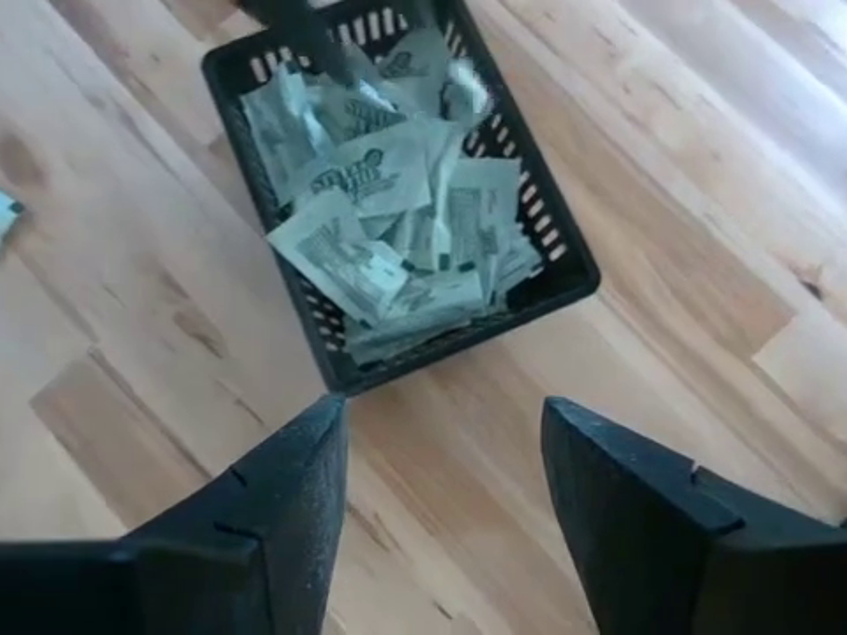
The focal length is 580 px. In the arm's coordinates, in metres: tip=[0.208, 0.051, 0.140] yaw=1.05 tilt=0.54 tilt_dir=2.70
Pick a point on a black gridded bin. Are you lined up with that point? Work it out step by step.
Black gridded bin: pixel (374, 29)
Where the gripper would land: (438, 419)
Error right in the image ~ -0.026 m
Error up in the image ~ 0.173 m
Image right, in the arm's axes = (cos(yaw), sin(yaw)) = (cos(1.05), sin(1.05)) = (0.498, 0.867)
Image up, in the arm's axes = (-sin(yaw), cos(yaw)) = (-0.867, 0.498)
Move = error right * image right + error up * image up = -0.026 * (0.498, 0.867) + 0.173 * (-0.867, 0.498) = (-0.163, 0.064) m
Target = tip + move = (0.208, 0.051) + (-0.163, 0.064) = (0.045, 0.115) m
Length of the move = sqrt((-0.163)**2 + 0.064**2) = 0.175 m
Lined up (within 0.02 m)? 0.175 >= 0.02, so no
